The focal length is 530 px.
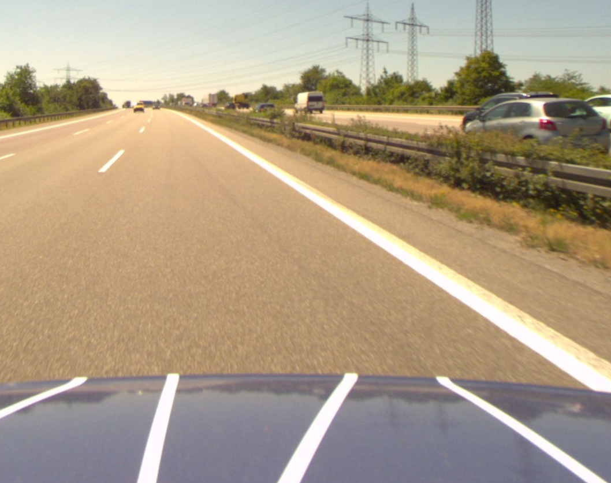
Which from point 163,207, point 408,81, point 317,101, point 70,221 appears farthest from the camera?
point 408,81

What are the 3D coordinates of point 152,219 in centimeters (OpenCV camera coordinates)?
(-222, -26, 744)

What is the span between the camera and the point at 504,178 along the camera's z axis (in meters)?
8.30

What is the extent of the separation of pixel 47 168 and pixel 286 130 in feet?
35.4

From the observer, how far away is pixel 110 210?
8070 mm

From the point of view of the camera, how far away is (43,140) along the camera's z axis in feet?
75.7

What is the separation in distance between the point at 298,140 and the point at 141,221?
519 inches

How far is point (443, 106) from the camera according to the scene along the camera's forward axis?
46671mm

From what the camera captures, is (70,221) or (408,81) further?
(408,81)

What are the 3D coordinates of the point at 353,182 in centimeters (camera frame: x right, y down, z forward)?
(86, -120, 1107)

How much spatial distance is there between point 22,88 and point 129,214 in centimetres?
6596

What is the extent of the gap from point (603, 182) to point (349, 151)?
8.52 m

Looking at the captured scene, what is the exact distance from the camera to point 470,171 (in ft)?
29.3

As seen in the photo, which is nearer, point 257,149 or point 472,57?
point 257,149

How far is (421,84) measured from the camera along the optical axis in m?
60.9

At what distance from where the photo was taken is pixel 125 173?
1183cm

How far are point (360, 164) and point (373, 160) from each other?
0.31 m

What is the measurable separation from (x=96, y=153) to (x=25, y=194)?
26.3 feet

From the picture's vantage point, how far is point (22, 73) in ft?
204

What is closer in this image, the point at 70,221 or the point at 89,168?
the point at 70,221

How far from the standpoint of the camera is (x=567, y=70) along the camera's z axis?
82927 millimetres

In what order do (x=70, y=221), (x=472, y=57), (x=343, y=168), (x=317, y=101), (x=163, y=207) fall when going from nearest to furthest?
(x=70, y=221), (x=163, y=207), (x=343, y=168), (x=472, y=57), (x=317, y=101)

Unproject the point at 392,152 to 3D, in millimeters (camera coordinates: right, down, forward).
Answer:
(1762, -1939, 11963)
